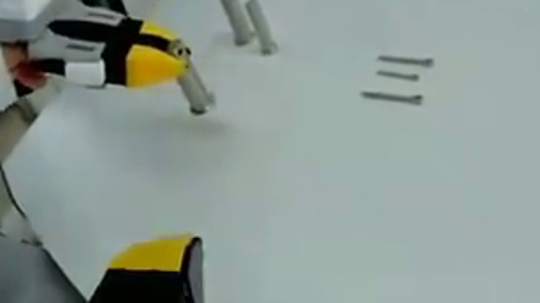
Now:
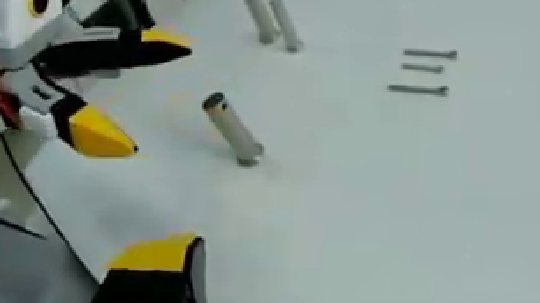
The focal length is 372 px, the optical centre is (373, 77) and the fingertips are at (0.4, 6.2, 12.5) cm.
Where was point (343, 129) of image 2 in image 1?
[321, 135]
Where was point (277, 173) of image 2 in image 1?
[258, 177]
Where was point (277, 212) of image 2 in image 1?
[259, 217]
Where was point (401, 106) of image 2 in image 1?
[378, 112]
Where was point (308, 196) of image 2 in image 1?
[289, 202]
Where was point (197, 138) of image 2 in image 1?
[179, 140]
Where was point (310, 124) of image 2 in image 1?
[288, 129]
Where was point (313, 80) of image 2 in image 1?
[290, 84]
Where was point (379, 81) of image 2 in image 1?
[354, 87]
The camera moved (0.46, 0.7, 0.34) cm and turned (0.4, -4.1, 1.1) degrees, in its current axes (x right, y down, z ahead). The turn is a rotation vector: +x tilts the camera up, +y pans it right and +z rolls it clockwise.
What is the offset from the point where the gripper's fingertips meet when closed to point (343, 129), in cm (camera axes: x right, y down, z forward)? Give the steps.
In image 1: (321, 135)
Lens distortion: small
With the camera's turn undone = (321, 135) rotated by (-0.4, 4.1, -1.1) degrees = (349, 138)
Disparity in y = 138 − 129 = 9 px, too small to triangulate
Estimated depth ≈ 29.4 cm
Right of the camera = (x − centre x) × depth / focal length = (343 − 373) × 29.4 / 372 = -2.4 cm
Down from the camera = (y − centre y) × depth / focal length = (129 − 77) × 29.4 / 372 = 4.1 cm
From the fingertips = (right, down, depth) − fingertips = (-2.4, 4.1, 29.4) − (0.4, 6.2, 12.5) = (-2.8, -2.1, 16.9) cm
Between the fingers? no
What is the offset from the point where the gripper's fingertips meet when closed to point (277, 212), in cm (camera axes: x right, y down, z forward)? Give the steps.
In image 1: (259, 217)
Lens distortion: too large to triangulate
Estimated depth ≈ 24.4 cm
Right of the camera ≈ -6.8 cm
Down from the camera ≈ 9.5 cm
From the fingertips = (right, down, depth) − fingertips = (-6.8, 9.5, 24.4) − (0.4, 6.2, 12.5) = (-7.2, 3.3, 11.9) cm
Between the fingers? no
